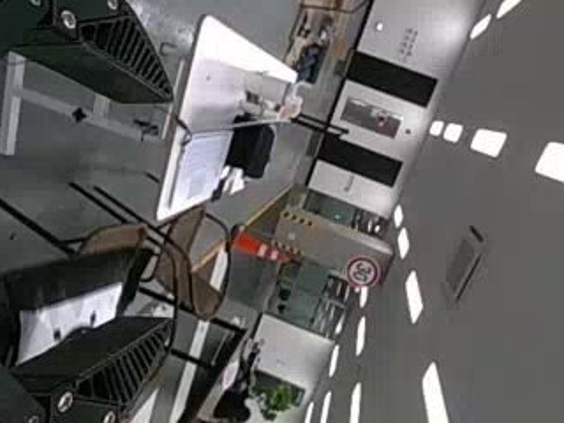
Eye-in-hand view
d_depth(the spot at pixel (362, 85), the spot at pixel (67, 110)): 7.73 meters
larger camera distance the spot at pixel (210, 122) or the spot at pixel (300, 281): the spot at pixel (300, 281)
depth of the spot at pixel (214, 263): 4.86 meters
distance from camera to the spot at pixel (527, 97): 4.06 meters
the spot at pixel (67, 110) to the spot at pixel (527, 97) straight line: 4.56 meters
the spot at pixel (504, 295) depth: 3.04 meters
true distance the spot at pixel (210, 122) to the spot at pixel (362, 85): 8.44 meters
